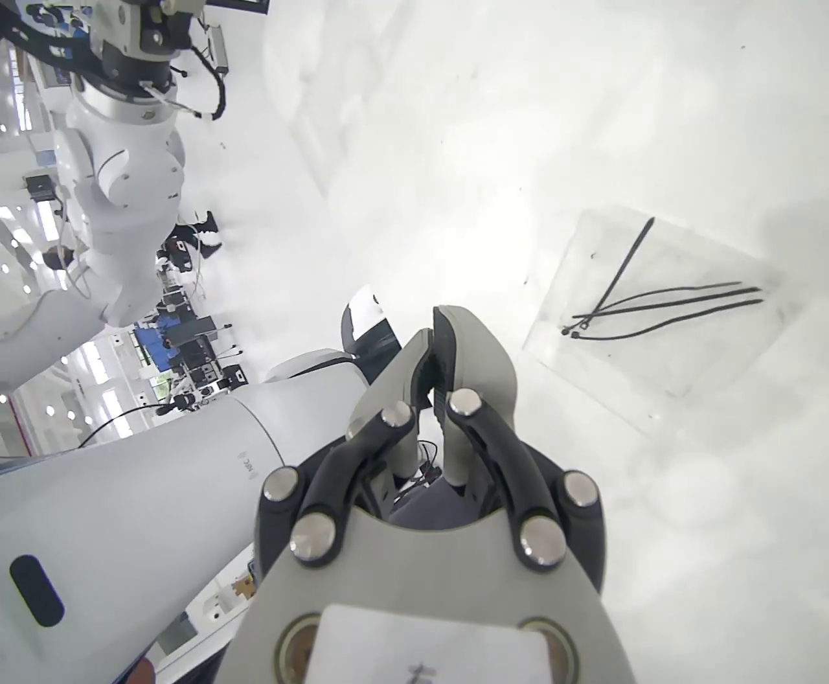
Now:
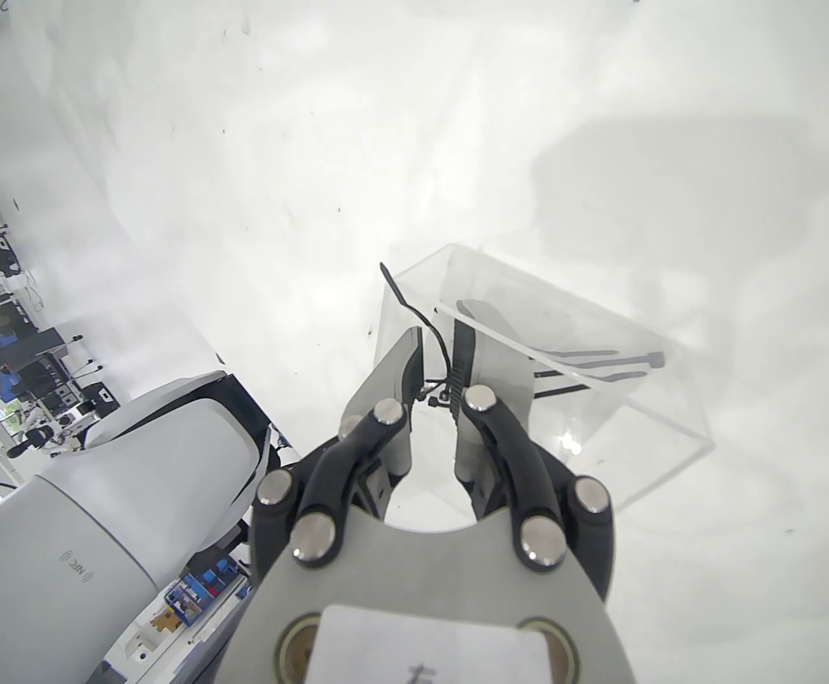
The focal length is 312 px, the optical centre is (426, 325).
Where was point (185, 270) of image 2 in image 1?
[377, 247]
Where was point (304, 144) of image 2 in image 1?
[505, 148]
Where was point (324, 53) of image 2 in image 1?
[532, 90]
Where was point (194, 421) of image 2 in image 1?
[338, 380]
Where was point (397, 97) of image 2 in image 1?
[582, 114]
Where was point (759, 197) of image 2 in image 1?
out of view
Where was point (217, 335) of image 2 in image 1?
[387, 298]
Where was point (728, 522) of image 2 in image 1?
out of view
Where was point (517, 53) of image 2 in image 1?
[671, 84]
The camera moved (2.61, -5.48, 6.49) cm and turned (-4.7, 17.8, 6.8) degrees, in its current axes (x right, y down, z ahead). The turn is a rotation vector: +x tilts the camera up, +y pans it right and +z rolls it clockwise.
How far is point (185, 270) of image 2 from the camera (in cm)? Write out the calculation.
In image 1: (377, 247)
Lens distortion: too large to triangulate
Depth by eye ≈ 22.9 cm
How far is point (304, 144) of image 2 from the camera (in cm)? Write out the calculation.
In image 1: (505, 148)
Lens distortion: small
With the camera's turn undone = (505, 148) rotated by (4.7, -17.8, -6.8) degrees = (384, 114)
Disparity in x = 384 − 304 = 80 px
Pixels from centre = 384 − 426 = -42 px
Depth = (focal length × move right − pixels from centre × move ahead) / disparity = (312 × 2.61 − (-42) × 6.49) / 80 = (814.32 − (-272.58)) / 80 = 1086.9 / 80 = 13.6 cm
